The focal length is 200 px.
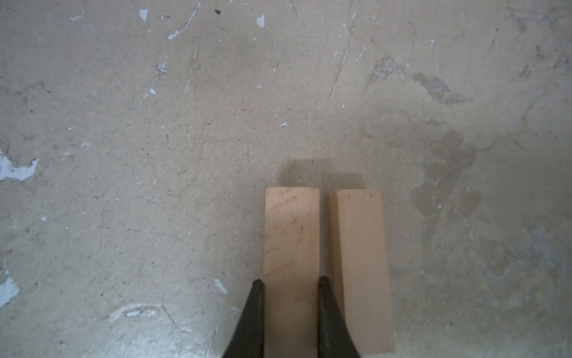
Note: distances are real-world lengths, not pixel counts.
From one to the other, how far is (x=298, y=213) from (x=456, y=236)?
10.7cm

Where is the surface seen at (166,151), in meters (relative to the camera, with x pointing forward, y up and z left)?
(0.114, 0.014, 0.067)

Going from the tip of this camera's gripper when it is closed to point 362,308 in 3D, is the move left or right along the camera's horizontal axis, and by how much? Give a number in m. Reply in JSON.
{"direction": "right", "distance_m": 0.039}

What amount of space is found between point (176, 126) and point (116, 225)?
0.06m

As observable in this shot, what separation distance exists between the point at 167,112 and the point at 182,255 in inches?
3.00

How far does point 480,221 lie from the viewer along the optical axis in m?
0.13

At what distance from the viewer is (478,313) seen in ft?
0.39

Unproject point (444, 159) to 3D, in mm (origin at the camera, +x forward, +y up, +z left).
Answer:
(130, 11, -103)

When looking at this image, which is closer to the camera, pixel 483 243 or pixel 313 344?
pixel 313 344

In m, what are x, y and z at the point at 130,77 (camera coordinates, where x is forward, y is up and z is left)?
(0.117, 0.055, 0.090)

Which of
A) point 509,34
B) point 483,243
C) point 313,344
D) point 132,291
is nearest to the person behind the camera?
point 313,344

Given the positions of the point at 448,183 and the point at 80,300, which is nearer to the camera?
the point at 80,300

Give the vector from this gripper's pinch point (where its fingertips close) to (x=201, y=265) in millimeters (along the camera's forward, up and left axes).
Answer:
(13, 6, 44)

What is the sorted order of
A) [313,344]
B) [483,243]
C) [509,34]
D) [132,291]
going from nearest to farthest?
[313,344], [132,291], [483,243], [509,34]

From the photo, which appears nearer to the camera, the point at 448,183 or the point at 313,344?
the point at 313,344

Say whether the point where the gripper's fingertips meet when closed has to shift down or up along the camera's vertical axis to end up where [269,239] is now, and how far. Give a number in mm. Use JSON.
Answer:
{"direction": "up", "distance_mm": 25}

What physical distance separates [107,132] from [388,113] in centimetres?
16.7

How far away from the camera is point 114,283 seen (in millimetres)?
103

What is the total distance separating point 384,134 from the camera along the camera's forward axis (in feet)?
0.42

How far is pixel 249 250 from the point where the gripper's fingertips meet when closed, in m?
0.03

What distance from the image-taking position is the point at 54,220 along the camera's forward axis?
104 millimetres

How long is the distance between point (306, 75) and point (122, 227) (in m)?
0.13

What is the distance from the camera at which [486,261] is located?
0.407ft

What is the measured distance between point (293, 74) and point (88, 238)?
0.14m

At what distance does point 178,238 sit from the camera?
0.11m

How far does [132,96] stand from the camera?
0.380 feet

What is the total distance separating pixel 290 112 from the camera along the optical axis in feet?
0.41
